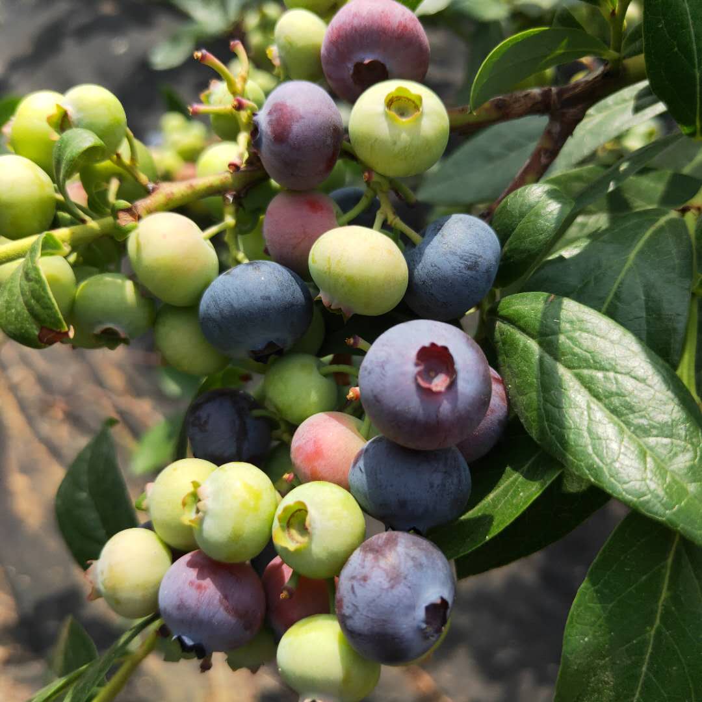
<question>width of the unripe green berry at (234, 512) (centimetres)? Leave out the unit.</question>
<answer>1.3</answer>
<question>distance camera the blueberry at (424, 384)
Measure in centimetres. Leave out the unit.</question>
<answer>14.3</answer>
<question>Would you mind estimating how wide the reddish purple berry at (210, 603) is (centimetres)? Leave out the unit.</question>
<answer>1.4</answer>
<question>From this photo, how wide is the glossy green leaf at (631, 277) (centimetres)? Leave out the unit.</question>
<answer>2.1</answer>
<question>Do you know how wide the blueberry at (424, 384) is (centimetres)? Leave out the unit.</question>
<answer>1.6</answer>
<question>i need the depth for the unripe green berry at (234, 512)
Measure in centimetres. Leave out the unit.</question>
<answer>15.2</answer>
